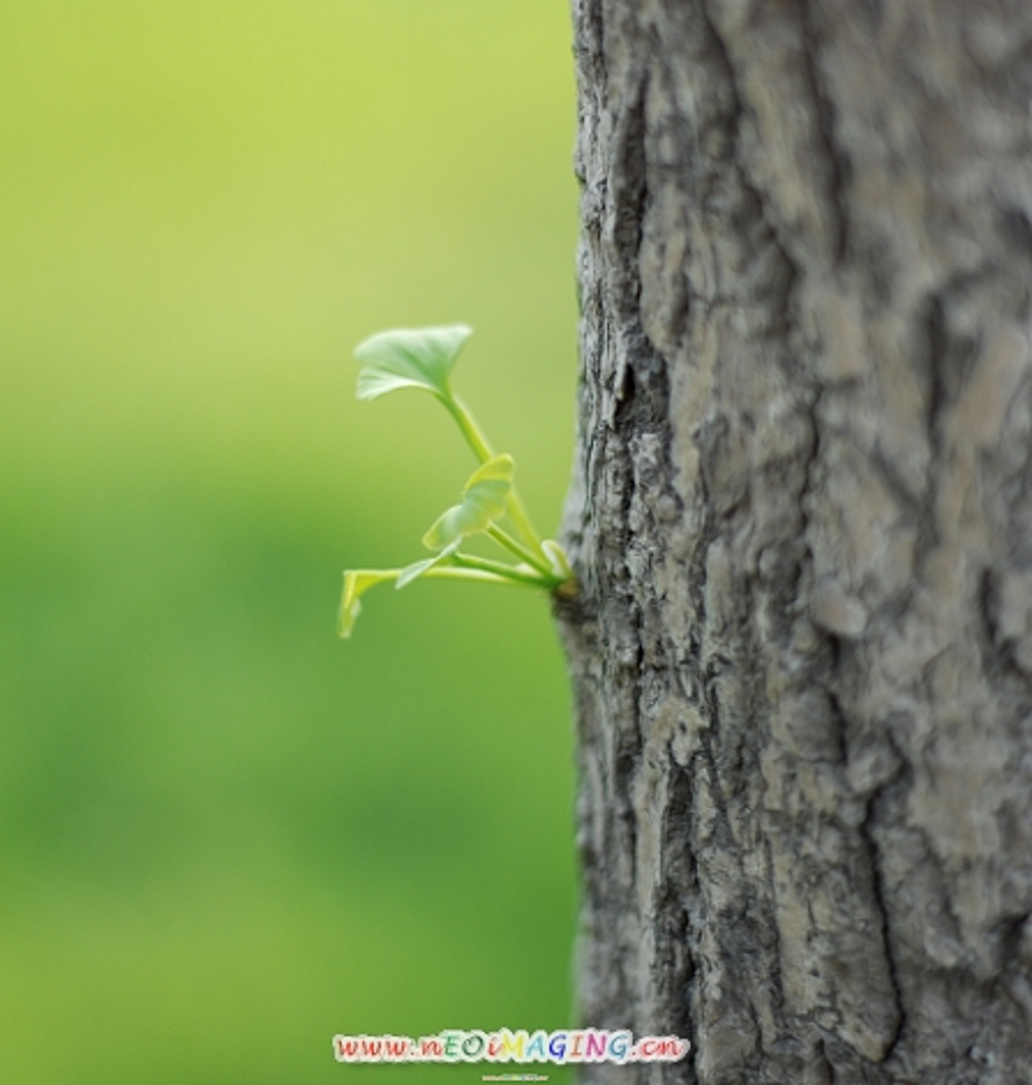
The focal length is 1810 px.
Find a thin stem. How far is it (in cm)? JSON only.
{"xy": [483, 458], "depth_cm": 36.6}
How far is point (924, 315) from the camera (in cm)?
28.6
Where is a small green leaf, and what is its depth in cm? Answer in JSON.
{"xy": [409, 361], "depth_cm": 36.6}
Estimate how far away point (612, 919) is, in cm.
37.7
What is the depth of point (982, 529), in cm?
29.0
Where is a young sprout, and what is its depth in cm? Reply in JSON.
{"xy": [476, 495], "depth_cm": 33.7}
